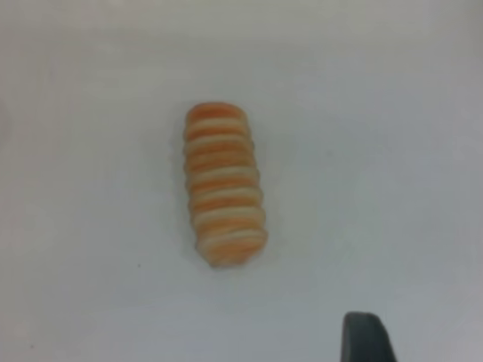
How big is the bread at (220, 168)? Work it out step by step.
Physical size ≈ 14.2 cm
Edges: (212, 102), (233, 265)
Size in the image = √((233 - 212)² + (265 - 102)²) = 164 px
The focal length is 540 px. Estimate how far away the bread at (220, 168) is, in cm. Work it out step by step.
Distance = focal length · physical size / size in the image = 540 · 14.2 / 164 = 46.8 cm
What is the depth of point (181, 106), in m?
0.506
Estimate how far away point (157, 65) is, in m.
0.518
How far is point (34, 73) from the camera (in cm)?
50.3
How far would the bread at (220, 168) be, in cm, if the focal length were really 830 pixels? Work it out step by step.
Distance = focal length · physical size / size in the image = 830 · 14.2 / 164 = 71.9 cm
